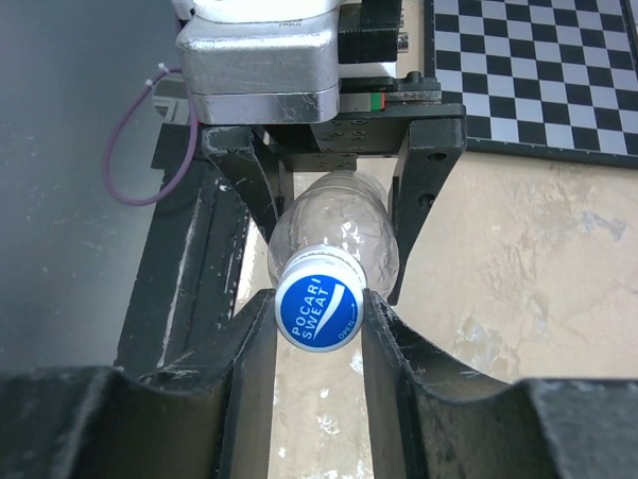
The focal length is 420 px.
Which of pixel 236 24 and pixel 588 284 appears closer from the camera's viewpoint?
pixel 236 24

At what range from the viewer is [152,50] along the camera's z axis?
1.888 feet

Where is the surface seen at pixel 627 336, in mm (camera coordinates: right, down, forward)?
(352, 110, 463)

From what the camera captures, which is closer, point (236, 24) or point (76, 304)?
point (236, 24)

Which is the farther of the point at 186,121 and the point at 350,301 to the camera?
the point at 186,121

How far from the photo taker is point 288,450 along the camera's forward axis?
16.05 inches

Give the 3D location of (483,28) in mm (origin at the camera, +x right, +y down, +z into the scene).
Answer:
(237, -304, 598)

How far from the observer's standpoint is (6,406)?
0.032 metres

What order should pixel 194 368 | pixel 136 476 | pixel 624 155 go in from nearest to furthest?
1. pixel 136 476
2. pixel 194 368
3. pixel 624 155

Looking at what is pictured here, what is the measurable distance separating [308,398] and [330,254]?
0.327m

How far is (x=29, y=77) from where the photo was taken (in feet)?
1.811

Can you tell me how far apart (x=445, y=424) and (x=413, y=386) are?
0.84 inches

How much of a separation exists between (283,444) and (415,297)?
208 mm

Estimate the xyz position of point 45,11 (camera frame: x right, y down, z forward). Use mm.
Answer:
(-385, -321, 593)

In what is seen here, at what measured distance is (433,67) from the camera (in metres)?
0.568

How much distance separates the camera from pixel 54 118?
20.86 inches

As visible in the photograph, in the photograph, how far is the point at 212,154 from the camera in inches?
6.68

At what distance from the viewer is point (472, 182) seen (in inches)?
20.71

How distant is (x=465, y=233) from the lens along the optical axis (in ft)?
1.642

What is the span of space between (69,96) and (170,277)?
11.41 inches

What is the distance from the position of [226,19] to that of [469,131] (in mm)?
481

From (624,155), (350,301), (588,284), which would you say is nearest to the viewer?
(350,301)

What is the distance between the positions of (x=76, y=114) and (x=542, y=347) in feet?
2.059
